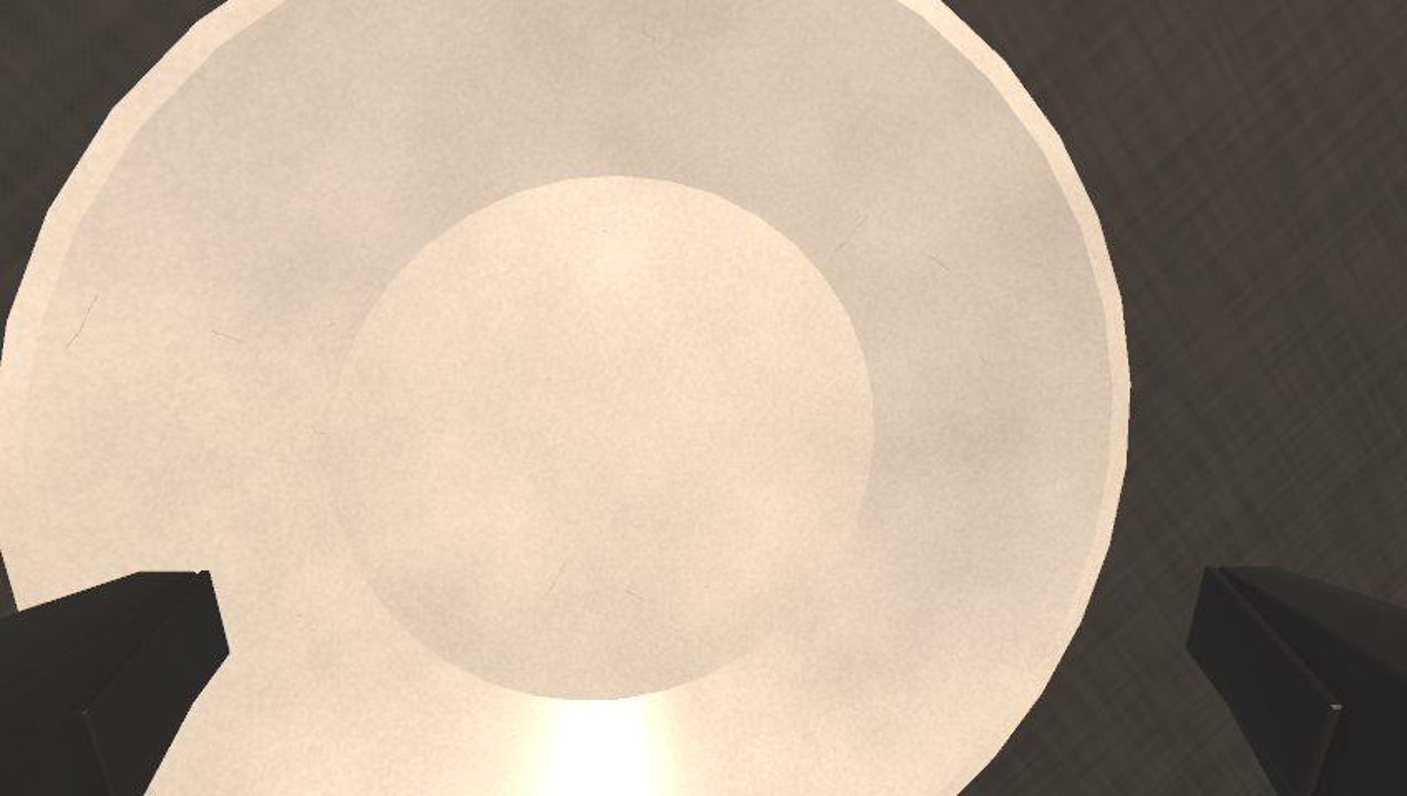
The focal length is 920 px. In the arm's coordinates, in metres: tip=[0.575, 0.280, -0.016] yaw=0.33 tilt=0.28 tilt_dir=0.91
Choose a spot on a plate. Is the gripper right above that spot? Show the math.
Plate: at (578, 395)
Spot straight below the gripper: (641, 485)
Gap right in the picture ≈ -0.009 m
Gap up in the picture ≈ 0.015 m
Picture right, in the arm's axes = (cos(yaw), sin(yaw)) = (cos(0.33), sin(0.33)) = (0.946, 0.324)
Picture up, in the arm's axes = (-sin(yaw), cos(yaw)) = (-0.324, 0.946)
Move = gap right × picture right + gap up × picture up = -0.009 × (0.946, 0.324) + 0.015 × (-0.324, 0.946) = (-0.013, 0.011) m
Target = tip + move = (0.575, 0.280) + (-0.013, 0.011) = (0.562, 0.291) m
Length of the move = √((-0.013)² + 0.011²) = 0.017 m
Lined up (within 0.02 m)? 0.017 < 0.02, so yes
